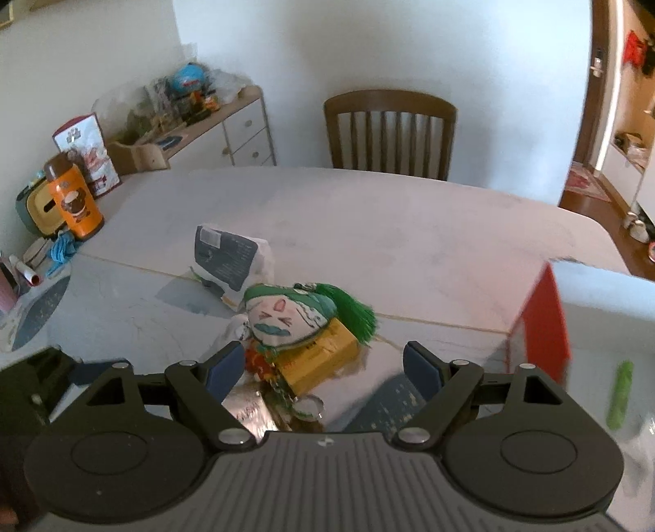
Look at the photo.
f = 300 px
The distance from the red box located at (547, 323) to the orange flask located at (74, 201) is 29.2 inches.
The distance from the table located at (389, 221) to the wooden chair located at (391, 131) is 29.1 inches.
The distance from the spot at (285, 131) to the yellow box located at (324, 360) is 46.3 inches.
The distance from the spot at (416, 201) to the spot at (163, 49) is 47.0 inches.
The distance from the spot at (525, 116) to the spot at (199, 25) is 53.2 inches.
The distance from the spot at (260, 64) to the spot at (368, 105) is 19.1 inches.
